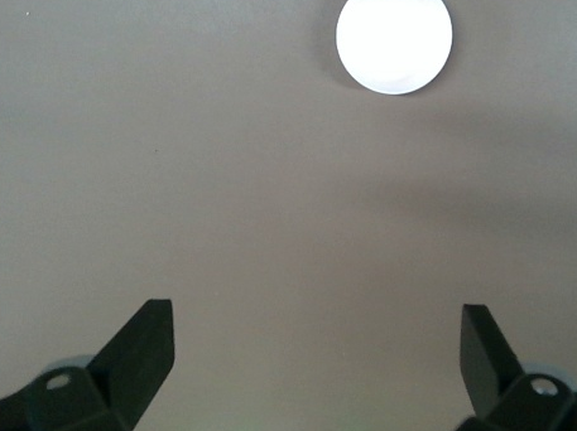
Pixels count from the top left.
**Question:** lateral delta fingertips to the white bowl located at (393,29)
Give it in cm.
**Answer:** Right by 5.9 cm.

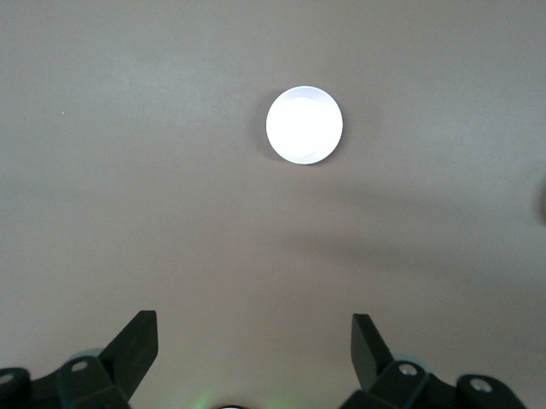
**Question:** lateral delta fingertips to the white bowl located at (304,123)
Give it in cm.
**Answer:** Right by 5.8 cm.

